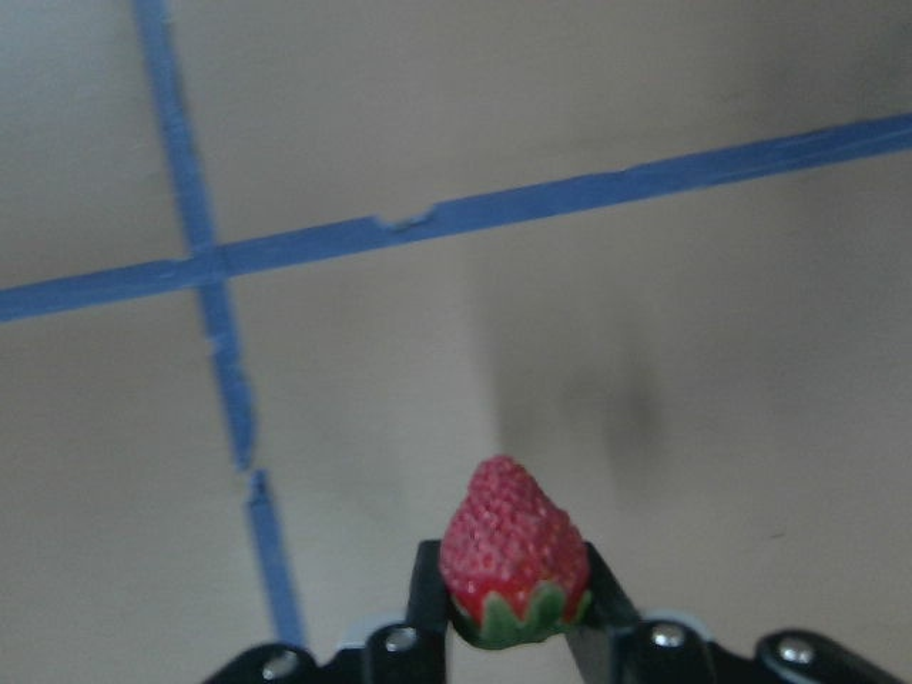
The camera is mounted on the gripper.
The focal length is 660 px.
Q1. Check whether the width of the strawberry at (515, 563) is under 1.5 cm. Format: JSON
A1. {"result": false}

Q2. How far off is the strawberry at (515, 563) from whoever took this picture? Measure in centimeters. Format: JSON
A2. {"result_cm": 12.6}

